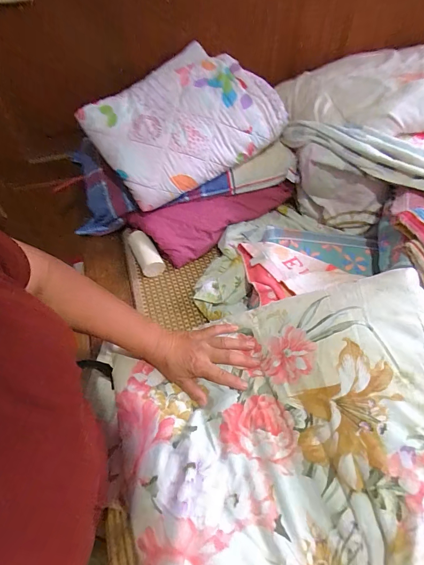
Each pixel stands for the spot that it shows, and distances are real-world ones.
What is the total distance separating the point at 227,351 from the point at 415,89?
2.383 ft

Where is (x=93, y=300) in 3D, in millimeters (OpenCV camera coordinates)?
(-162, 25, 437)

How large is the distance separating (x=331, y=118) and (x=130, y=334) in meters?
0.775

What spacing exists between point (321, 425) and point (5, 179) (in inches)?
44.36

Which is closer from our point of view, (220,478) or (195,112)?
(220,478)

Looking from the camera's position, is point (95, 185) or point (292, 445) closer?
point (292, 445)

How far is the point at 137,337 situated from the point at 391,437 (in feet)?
1.131

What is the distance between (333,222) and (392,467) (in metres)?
0.624

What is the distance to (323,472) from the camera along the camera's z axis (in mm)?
396

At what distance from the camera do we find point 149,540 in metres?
0.392

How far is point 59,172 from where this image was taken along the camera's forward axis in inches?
40.25

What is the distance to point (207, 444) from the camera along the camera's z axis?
0.439 meters

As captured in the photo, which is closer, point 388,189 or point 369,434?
point 369,434

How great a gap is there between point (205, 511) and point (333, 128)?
0.799m

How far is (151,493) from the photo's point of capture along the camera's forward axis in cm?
41.2

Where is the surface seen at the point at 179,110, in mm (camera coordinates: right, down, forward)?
(-79, -414, 768)

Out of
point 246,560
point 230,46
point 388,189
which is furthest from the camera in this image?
point 230,46

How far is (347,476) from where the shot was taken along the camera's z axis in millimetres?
379

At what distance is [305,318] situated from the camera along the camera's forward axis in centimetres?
48.9

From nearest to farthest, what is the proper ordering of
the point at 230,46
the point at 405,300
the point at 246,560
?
the point at 246,560, the point at 405,300, the point at 230,46

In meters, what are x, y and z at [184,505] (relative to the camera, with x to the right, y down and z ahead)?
(-0.035, 0.276, 0.396)

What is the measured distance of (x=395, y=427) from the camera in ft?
1.237

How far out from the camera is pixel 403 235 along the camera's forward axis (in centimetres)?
64.1
